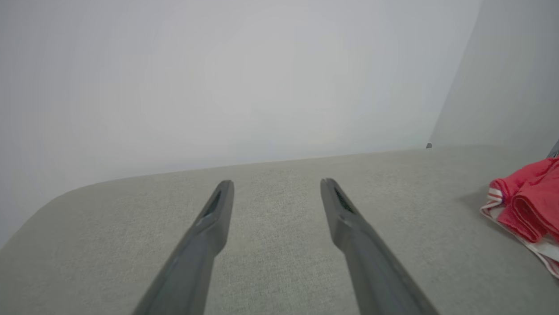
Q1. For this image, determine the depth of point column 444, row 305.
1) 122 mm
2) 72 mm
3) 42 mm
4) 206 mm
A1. 4)

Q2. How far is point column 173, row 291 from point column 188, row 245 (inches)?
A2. 0.6 in.

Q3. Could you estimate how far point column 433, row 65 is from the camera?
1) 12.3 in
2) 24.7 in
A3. 2)

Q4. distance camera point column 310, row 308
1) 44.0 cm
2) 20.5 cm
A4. 2)

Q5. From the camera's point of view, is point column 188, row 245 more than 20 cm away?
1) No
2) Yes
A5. 1)

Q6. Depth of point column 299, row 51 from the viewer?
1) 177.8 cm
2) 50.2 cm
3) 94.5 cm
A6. 2)

